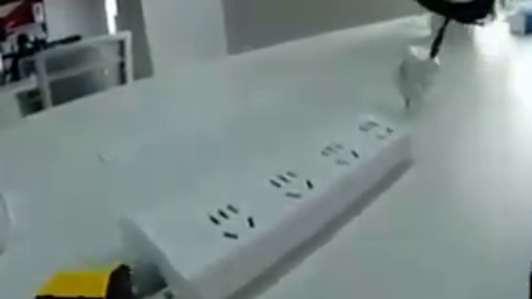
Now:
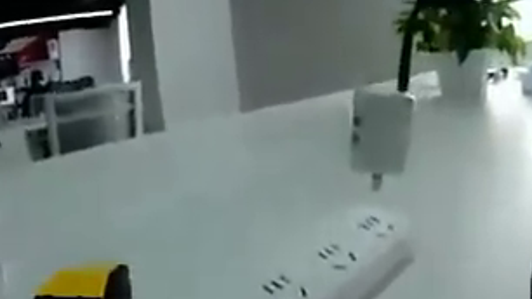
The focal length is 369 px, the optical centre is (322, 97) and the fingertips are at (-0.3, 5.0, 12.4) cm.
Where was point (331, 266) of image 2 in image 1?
[334, 162]
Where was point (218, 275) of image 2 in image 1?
[224, 176]
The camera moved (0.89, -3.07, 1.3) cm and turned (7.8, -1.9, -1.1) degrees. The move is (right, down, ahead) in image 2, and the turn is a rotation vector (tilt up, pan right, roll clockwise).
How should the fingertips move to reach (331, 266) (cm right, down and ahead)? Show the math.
Same point in image 1: (334, 162)
Lens distortion: too large to triangulate
Depth by eye ~ 20.7 cm
Right of the camera ~ 0.5 cm
Down from the camera ~ 10.3 cm
Offset = (right, down, depth) - fingertips = (0.5, 10.3, 20.7) - (-0.3, 5.0, 12.4) = (0.8, 5.3, 8.3) cm
Between the fingers? no
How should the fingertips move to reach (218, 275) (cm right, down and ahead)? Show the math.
Same point in image 1: (224, 176)
Lens distortion: too large to triangulate
Depth by eye ~ 20.0 cm
Right of the camera ~ -6.4 cm
Down from the camera ~ 10.9 cm
Offset = (right, down, depth) - fingertips = (-6.4, 10.9, 20.0) - (-0.3, 5.0, 12.4) = (-6.1, 5.9, 7.6) cm
Between the fingers? no
